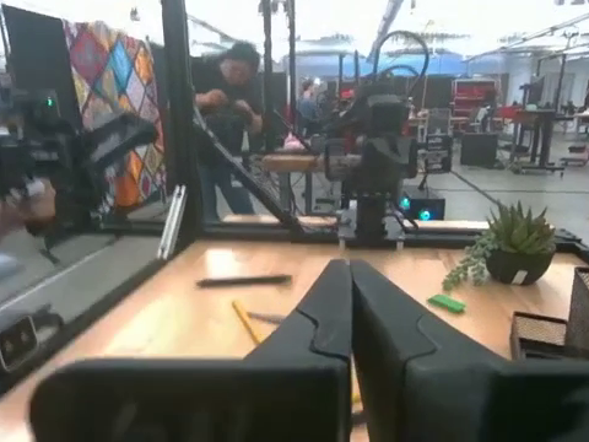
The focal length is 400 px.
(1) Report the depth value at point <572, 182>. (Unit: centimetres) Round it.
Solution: 422 cm
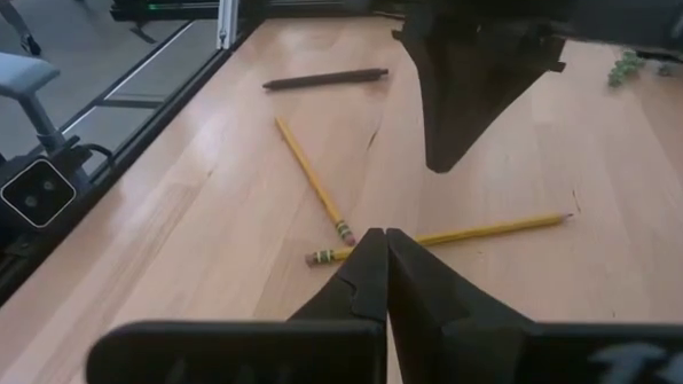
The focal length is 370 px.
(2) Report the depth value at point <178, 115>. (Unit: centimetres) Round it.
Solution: 42 cm
